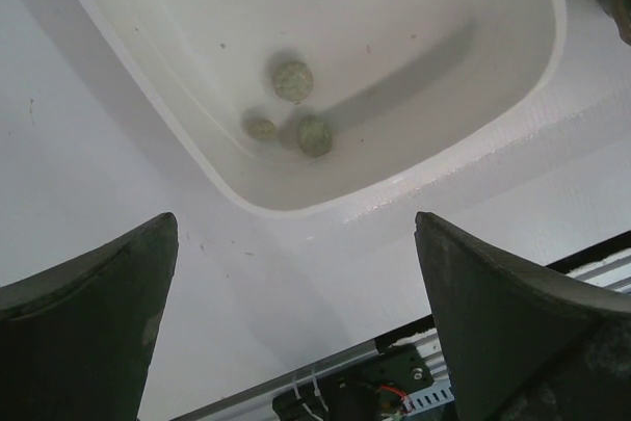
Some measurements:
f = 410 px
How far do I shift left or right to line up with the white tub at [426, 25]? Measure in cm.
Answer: Right by 10.8 cm.
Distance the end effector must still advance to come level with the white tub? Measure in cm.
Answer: 22.8 cm.
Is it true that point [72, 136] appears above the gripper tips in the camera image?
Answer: Yes.
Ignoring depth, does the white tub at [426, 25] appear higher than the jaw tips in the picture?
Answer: Yes.
